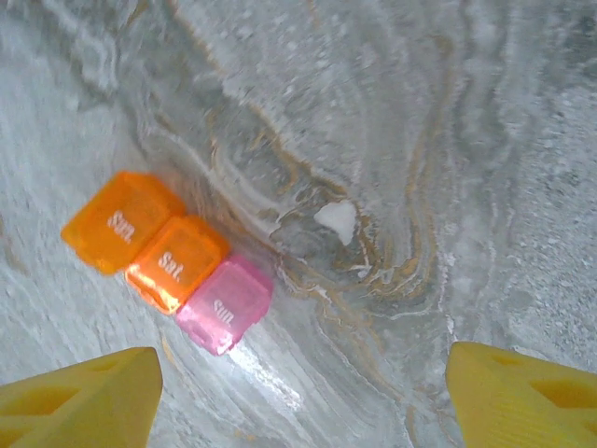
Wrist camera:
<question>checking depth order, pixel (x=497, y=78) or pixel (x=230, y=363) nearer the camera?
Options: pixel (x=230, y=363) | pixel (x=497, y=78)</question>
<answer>pixel (x=497, y=78)</answer>
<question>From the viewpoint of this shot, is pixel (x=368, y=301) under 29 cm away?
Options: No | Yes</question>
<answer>Yes</answer>
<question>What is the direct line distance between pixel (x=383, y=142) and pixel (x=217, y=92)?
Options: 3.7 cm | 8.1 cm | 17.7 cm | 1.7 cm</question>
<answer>8.1 cm</answer>
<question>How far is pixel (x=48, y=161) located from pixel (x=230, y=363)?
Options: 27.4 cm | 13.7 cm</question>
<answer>13.7 cm</answer>
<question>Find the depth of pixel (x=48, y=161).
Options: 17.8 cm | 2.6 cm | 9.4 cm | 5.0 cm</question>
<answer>17.8 cm</answer>
